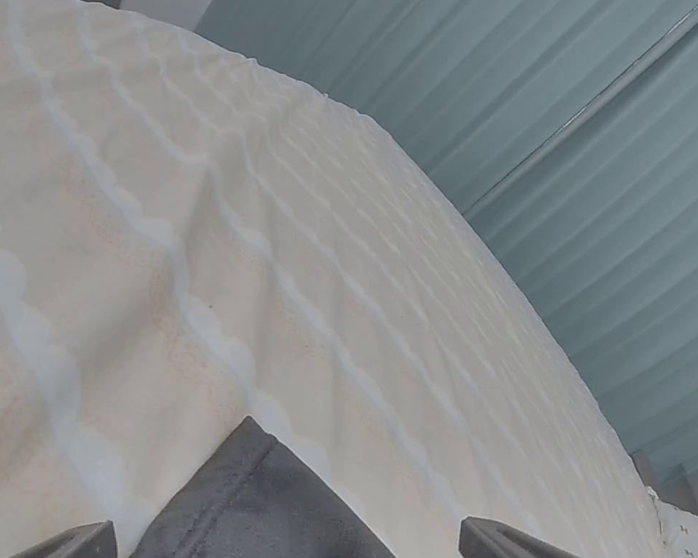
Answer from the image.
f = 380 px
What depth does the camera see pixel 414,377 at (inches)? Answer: It's roughly 10.9 inches from the lens.
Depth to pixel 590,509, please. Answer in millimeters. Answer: I'd say 427 millimeters.
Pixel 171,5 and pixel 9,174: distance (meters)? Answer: About 2.088 meters.
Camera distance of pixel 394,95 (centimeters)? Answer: Its depth is about 151.6 centimeters.
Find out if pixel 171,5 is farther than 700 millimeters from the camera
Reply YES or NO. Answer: YES.
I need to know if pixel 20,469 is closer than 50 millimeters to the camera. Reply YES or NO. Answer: NO.
